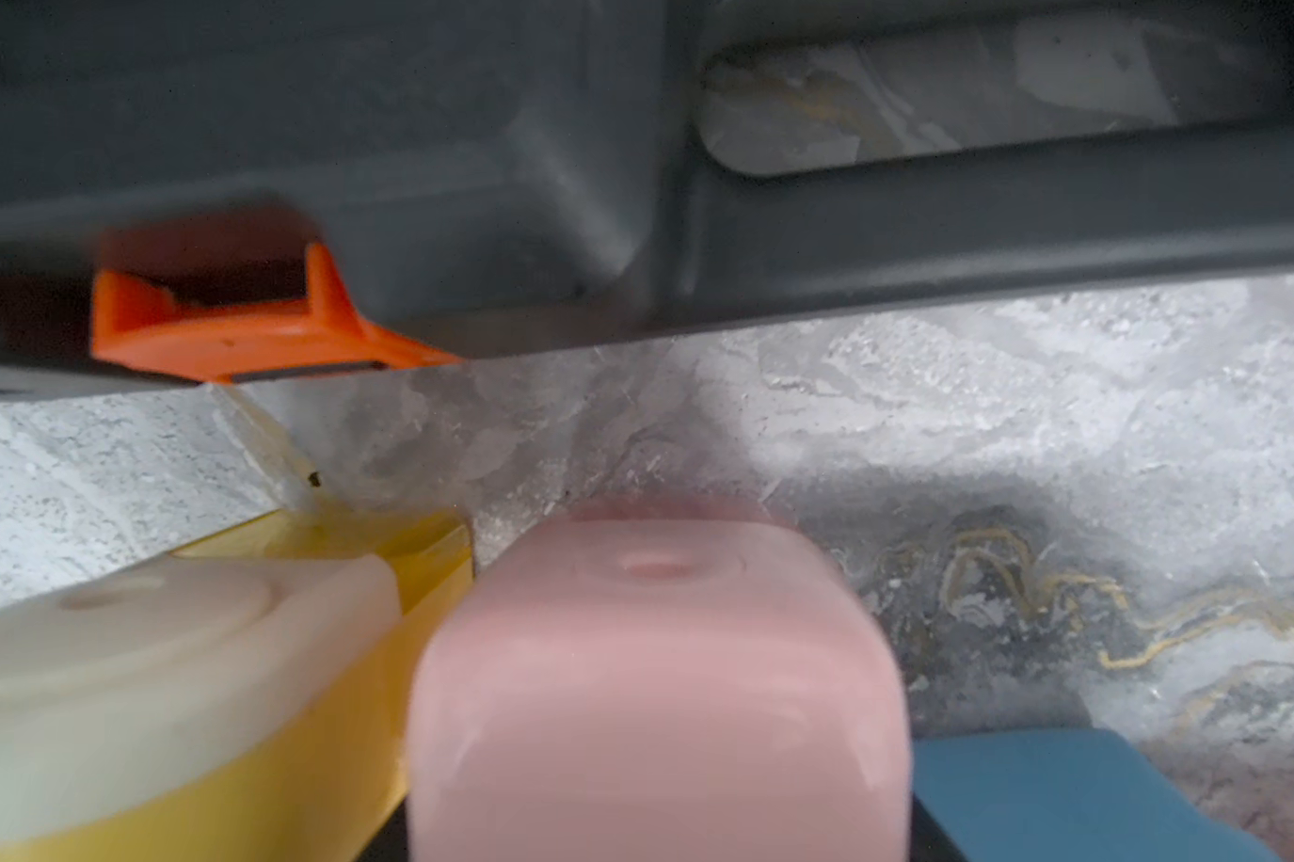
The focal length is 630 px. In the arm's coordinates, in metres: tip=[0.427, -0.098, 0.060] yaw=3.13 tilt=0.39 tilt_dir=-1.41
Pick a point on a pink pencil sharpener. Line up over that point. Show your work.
Pink pencil sharpener: at (656, 733)
Going straight down, the gripper lands at: (664, 792)
Error right in the picture ≈ 0.001 m
Error up in the picture ≈ 0.025 m
Picture right, in the arm's axes = (cos(yaw), sin(yaw)) = (cos(3.13), sin(3.13)) = (-1.000, 0.012)
Picture up, in the arm's axes = (-sin(yaw), cos(yaw)) = (-0.012, -1.000)
Move = error right × picture right + error up × picture up = 0.001 × (-1.000, 0.012) + 0.025 × (-0.012, -1.000) = (-0.001, -0.025) m
New position = tip + move = (0.427, -0.098) + (-0.001, -0.025) = (0.426, -0.123) m
Length of the move = √((-0.001)² + (-0.025)²) = 0.025 m
Lined up already (within 0.02 m)? 0.025 ≥ 0.02, so no
